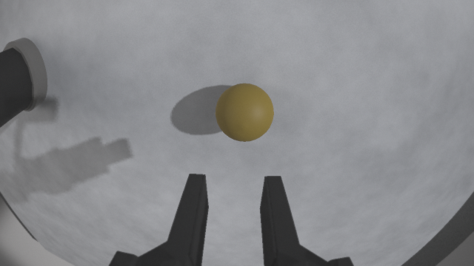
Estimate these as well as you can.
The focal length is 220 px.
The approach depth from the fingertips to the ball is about 56 millimetres.
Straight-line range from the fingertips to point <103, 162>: 209 millimetres.
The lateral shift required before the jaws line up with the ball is 5 millimetres right.
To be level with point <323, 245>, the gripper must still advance 87 millimetres.
